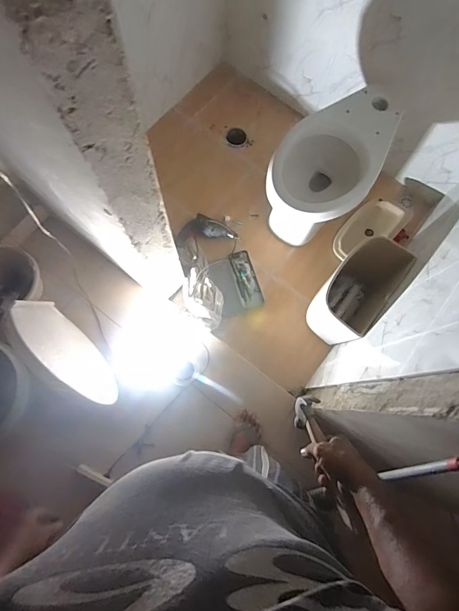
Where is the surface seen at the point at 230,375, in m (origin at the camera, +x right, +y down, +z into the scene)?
(0.006, 0.279, 1.445)

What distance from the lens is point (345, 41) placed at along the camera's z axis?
1.435m

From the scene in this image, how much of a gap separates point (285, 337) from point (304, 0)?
4.441 feet

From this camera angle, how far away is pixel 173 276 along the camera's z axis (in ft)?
4.954

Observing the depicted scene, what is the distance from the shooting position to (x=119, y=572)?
9.71 inches

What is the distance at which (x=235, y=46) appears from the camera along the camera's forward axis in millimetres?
1874

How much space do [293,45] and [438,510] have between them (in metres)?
2.026

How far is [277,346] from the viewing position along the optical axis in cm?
159.9

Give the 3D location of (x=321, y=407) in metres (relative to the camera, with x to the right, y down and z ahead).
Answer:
(0.287, 0.321, 1.133)

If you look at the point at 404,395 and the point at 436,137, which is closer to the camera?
the point at 404,395

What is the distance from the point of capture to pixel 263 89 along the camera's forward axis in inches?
72.04

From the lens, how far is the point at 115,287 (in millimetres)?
1516

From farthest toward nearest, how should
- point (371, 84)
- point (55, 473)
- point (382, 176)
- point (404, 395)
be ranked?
point (382, 176), point (371, 84), point (55, 473), point (404, 395)

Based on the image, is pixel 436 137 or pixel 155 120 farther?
pixel 155 120

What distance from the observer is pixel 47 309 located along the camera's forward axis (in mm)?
1309

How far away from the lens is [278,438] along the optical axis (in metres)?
1.317

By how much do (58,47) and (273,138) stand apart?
1.443 meters

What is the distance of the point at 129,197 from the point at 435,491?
1538 mm

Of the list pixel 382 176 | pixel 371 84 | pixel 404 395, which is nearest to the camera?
pixel 404 395

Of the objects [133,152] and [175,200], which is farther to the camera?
[175,200]

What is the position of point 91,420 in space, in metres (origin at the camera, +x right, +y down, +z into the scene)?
(-0.503, 0.420, 1.316)

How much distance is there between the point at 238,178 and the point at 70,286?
0.914 meters

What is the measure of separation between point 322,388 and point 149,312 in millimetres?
766
